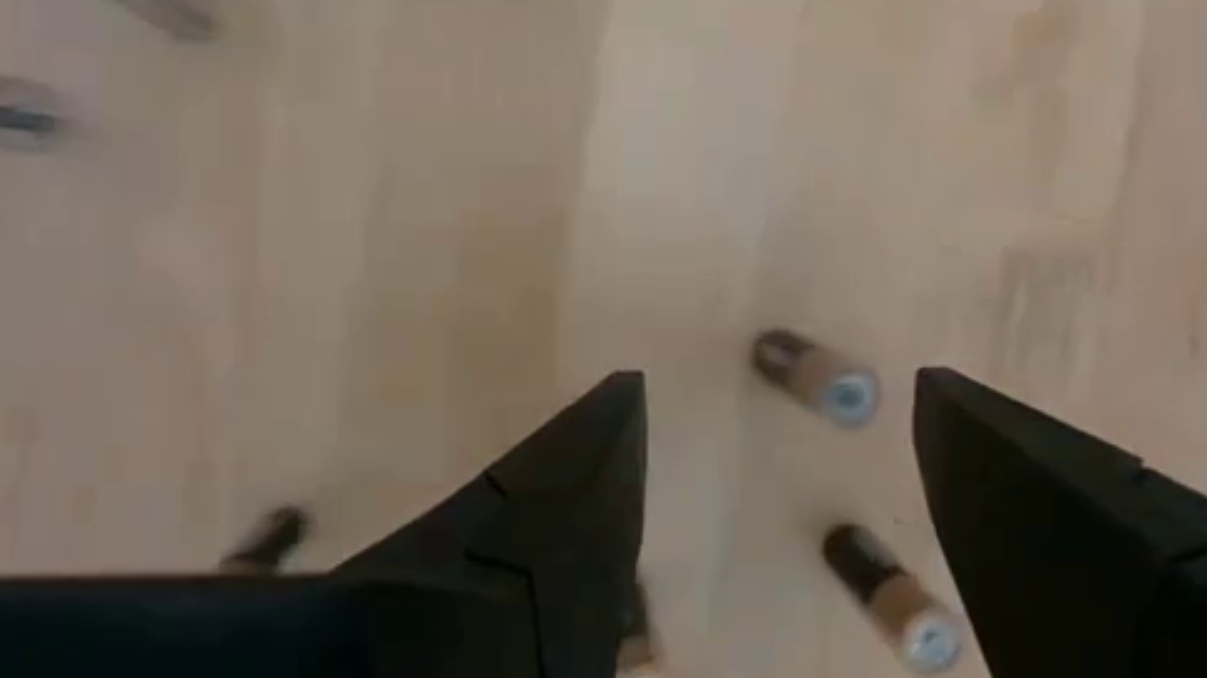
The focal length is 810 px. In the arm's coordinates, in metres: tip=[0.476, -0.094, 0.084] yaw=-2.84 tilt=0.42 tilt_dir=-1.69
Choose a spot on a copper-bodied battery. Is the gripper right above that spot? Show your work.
Copper-bodied battery: pixel (920, 627)
Where the gripper would land: (690, 348)
Error right in the image ≈ 0.036 m
Error up in the image ≈ -0.048 m
Image right, in the arm's axes = (cos(yaw), sin(yaw)) = (cos(-2.84), sin(-2.84)) = (-0.955, -0.297)
Image up, in the arm's axes = (-sin(yaw), cos(yaw)) = (0.297, -0.955)
Move = error right × image right + error up × image up = 0.036 × (-0.955, -0.297) + (-0.048) × (0.297, -0.955) = (-0.049, 0.035) m
Goal = tip + move = (0.476, -0.094) + (-0.049, 0.035) = (0.427, -0.059) m
Distance to move = √((-0.049)² + 0.035²) = 0.060 m
Lined up (within 0.02 m)? 0.060 ≥ 0.02, so no
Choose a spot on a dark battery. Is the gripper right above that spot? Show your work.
Dark battery: pixel (279, 532)
Where the gripper would land: (690, 348)
Error right in the image ≈ -0.088 m
Error up in the image ≈ -0.038 m
Image right, in the arm's axes = (cos(yaw), sin(yaw)) = (cos(-2.84), sin(-2.84)) = (-0.955, -0.297)
Image up, in the arm's axes = (-sin(yaw), cos(yaw)) = (0.297, -0.955)
Move = error right × image right + error up × image up = -0.088 × (-0.955, -0.297) + (-0.038) × (0.297, -0.955) = (0.073, 0.062) m
Goal = tip + move = (0.476, -0.094) + (0.073, 0.062) = (0.549, -0.032) m
Distance to move = √(0.073² + 0.062²) = 0.096 m
Lined up (within 0.02 m)? 0.096 ≥ 0.02, so no
